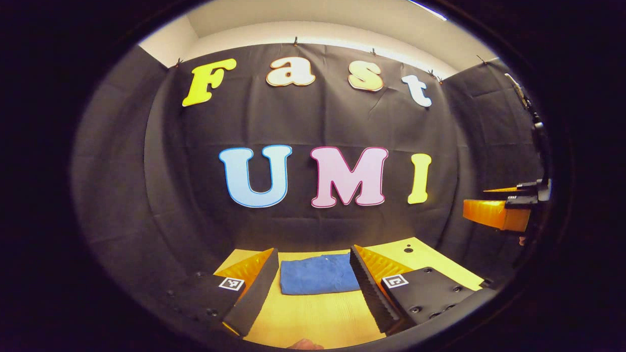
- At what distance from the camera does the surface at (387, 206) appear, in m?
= 0.748
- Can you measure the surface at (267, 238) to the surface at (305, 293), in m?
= 0.402
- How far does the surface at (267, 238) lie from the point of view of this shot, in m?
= 0.764
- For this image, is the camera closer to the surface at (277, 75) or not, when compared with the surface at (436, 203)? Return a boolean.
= true
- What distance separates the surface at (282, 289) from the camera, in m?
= 0.463
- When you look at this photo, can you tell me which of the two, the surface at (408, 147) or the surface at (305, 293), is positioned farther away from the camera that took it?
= surface at (408, 147)
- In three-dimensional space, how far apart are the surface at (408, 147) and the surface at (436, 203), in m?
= 0.453
